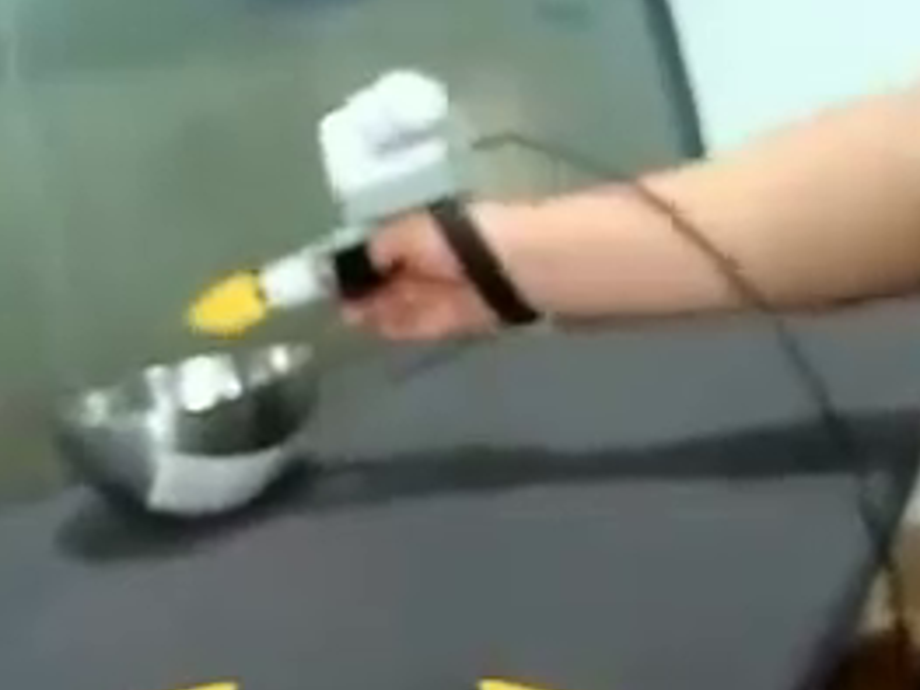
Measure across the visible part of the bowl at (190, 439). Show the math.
Real span ≈ 16.3 cm
Opposite edges: (71, 468), (310, 412)
Span in pixels = √((310 − 71)² + (468 − 412)²) = 245 px
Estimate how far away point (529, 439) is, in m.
0.511
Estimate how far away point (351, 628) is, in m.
0.307
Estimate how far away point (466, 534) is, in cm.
38.0
